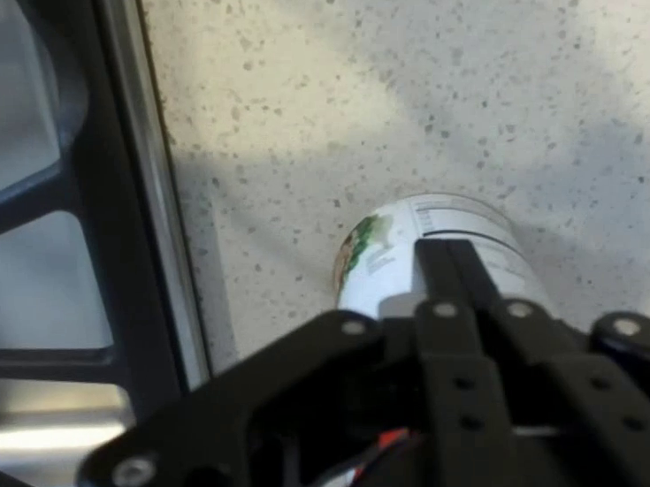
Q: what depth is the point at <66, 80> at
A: Roughly 17.5 centimeters.
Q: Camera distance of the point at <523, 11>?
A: Close to 20.6 centimeters.
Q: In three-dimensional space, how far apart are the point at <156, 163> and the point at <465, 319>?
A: About 12.4 centimeters.
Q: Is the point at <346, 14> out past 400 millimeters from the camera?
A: No
